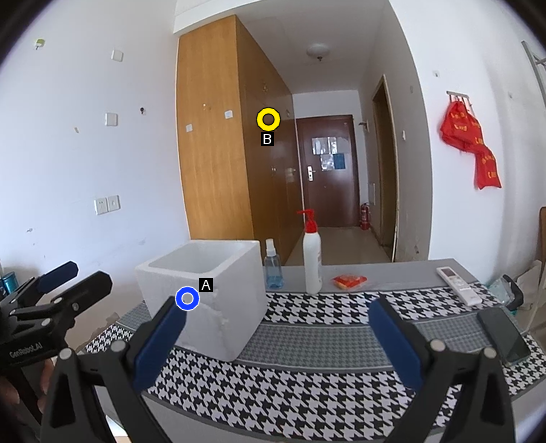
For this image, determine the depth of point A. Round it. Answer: The depth is 29 centimeters.
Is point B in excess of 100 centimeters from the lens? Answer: yep
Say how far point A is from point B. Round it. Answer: About 219 centimeters.
